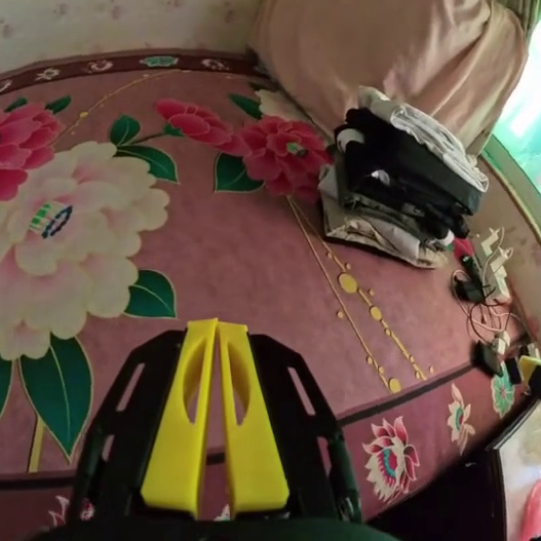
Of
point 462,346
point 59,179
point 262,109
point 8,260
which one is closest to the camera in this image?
point 8,260

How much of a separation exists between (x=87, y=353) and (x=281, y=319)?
1.204 feet

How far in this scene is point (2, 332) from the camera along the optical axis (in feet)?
1.195

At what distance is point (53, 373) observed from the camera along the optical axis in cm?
36.4

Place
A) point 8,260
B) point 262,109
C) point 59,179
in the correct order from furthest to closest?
point 262,109 → point 59,179 → point 8,260

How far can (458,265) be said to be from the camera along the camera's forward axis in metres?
0.919

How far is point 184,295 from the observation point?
20.79 inches

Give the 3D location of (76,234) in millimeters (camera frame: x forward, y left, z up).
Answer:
(528, 403, 93)

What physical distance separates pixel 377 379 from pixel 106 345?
537 millimetres

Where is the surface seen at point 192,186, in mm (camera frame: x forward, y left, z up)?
(709, 189, 217)

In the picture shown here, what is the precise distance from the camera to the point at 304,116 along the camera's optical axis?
3.724ft

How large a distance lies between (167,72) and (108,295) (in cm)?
111.4

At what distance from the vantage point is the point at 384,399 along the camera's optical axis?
1.800 ft

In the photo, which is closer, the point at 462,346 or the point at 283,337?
the point at 283,337

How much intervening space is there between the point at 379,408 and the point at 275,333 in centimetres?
26.8

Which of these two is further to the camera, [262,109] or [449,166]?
[262,109]

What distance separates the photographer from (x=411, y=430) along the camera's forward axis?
53.4 centimetres

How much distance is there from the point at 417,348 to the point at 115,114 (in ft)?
3.679

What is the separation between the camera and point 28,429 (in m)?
0.297

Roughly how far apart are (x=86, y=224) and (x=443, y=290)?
96.9 centimetres

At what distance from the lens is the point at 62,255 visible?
0.491 m

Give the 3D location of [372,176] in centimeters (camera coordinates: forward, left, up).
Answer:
(62.9, -22.8, 21.3)

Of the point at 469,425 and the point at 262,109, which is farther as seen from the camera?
the point at 262,109
